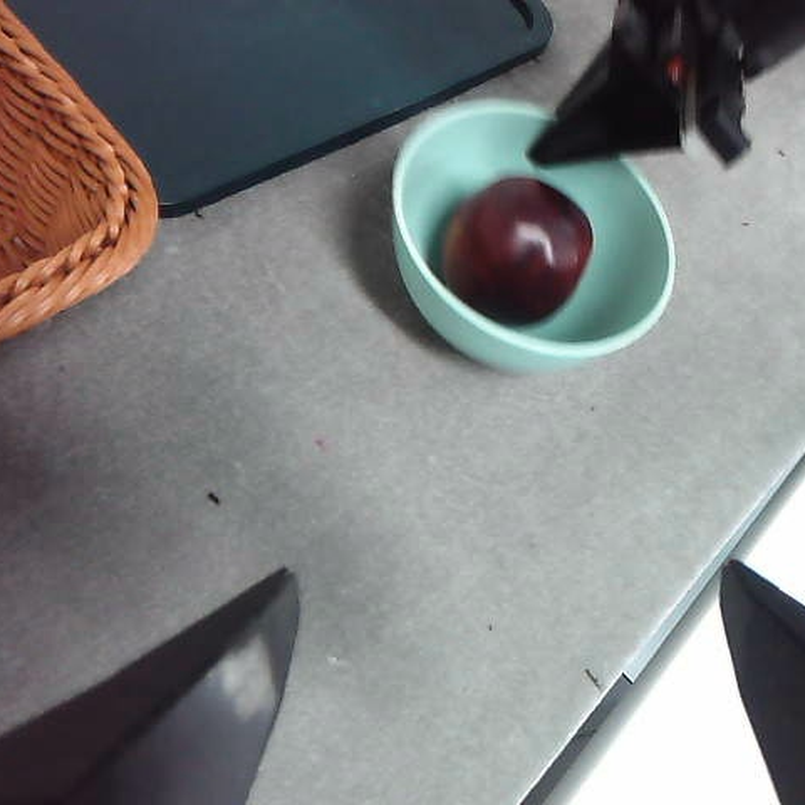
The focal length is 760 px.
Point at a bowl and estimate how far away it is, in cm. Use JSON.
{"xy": [626, 321], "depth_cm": 32.2}
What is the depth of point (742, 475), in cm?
36.6
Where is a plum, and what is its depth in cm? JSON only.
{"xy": [520, 250], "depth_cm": 31.1}
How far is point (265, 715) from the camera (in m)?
0.109
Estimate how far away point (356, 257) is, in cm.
33.8
